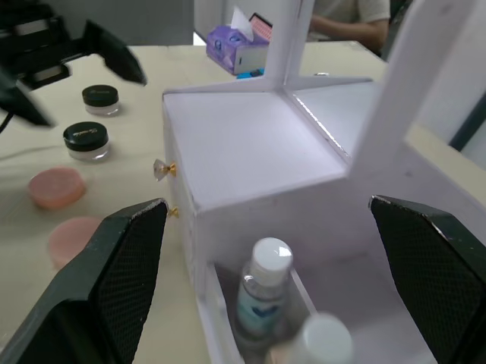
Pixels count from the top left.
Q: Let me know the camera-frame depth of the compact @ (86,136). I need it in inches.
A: Roughly 15.1 in
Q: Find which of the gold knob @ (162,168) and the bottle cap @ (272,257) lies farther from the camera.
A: The gold knob
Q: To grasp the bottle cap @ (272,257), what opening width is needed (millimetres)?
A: Roughly 23 mm
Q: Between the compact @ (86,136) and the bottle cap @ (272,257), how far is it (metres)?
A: Roughly 0.318 m
